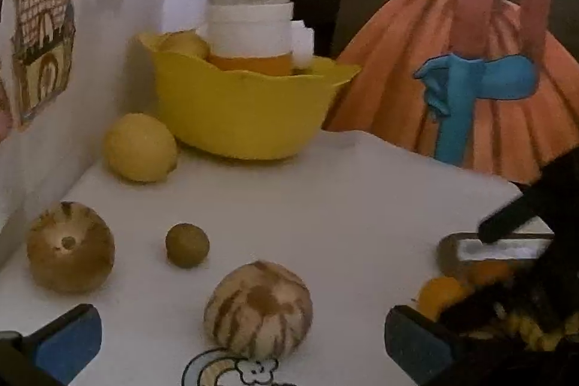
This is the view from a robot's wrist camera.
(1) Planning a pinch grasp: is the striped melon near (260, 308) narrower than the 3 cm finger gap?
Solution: no
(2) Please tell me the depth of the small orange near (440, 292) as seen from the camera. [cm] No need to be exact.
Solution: 25 cm
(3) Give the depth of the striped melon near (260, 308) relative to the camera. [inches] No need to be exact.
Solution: 8 in
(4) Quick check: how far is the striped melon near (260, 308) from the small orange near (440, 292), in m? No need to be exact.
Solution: 0.12 m
